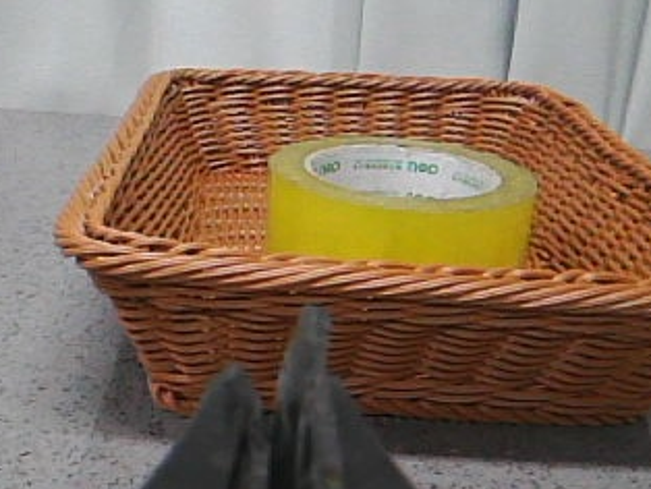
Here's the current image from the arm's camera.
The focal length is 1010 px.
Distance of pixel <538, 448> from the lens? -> 35 centimeters or so.
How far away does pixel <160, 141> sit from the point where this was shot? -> The depth is 51 centimeters.
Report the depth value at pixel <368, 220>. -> Somewhere near 38 centimeters.
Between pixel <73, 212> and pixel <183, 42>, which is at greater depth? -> Pixel <183, 42> lies farther out.
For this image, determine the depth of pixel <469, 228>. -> 38 centimeters or so.
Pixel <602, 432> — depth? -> I'd estimate 36 centimeters.
